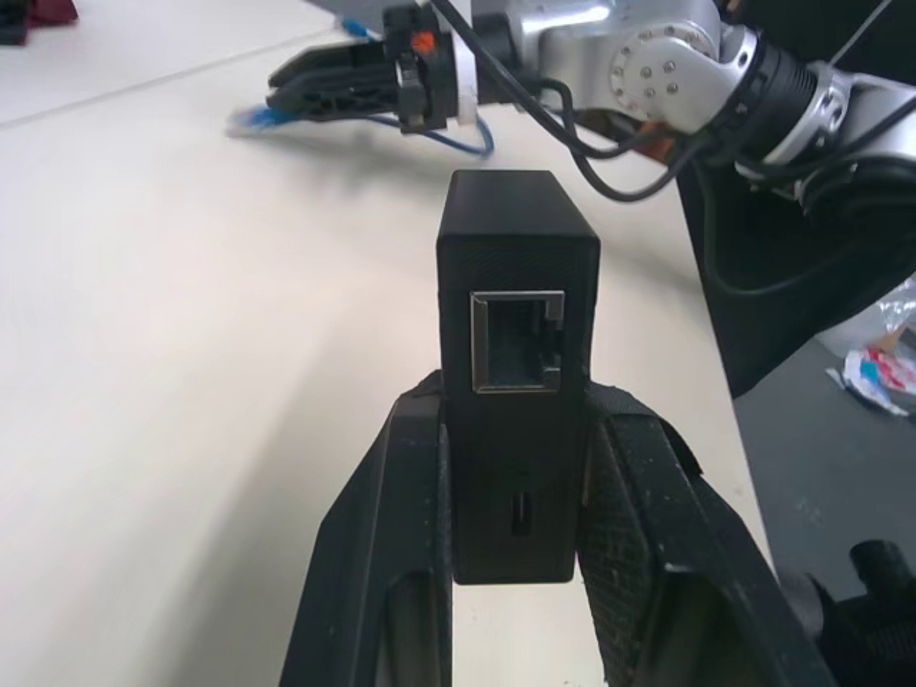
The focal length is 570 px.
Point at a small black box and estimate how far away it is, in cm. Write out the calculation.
Location: (517, 249)
Opposite edges: (442, 377), (588, 377)
Apparent size = 588 - 442 = 146 px
Actual size ≈ 2.0 cm
Depth = focal length * actual size / apparent size = 570 * 2.0 / 146 = 7.8 cm
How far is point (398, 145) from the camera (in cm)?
40.1
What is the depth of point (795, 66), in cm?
29.1
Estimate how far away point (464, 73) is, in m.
0.29
